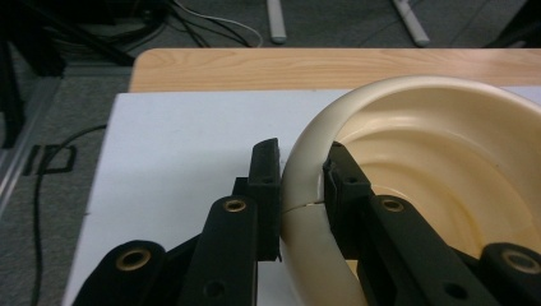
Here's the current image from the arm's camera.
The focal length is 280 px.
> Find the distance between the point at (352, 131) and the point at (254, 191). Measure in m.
About 0.080 m apart.
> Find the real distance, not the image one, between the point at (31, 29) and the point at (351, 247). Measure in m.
approx 1.345 m
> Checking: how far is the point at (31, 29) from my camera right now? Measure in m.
About 0.983 m from the camera.
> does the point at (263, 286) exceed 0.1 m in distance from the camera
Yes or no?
Yes.
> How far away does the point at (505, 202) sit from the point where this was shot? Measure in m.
Estimated at 0.151 m.
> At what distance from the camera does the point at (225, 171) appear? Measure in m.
The depth is 0.236 m.
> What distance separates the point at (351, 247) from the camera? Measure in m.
Estimated at 0.076 m.
